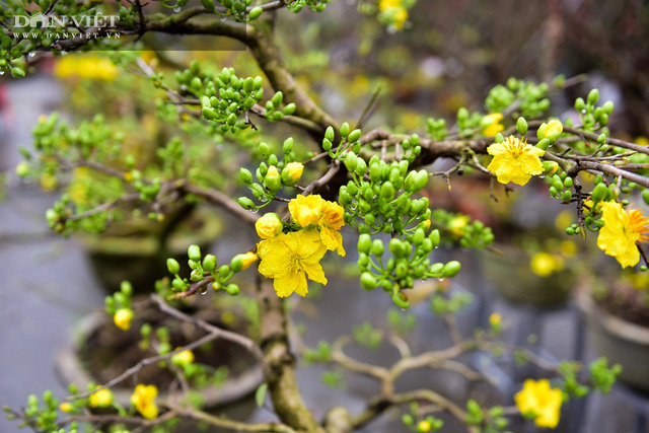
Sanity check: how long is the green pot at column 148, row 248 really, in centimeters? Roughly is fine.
approx. 33cm

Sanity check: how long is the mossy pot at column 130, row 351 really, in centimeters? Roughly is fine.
approx. 38cm

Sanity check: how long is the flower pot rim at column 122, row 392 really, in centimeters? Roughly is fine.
approx. 35cm

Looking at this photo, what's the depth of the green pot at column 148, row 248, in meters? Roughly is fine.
approx. 1.43m

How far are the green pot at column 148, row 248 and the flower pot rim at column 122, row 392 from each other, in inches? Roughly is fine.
approx. 19in

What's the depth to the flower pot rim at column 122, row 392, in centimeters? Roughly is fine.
approx. 102cm

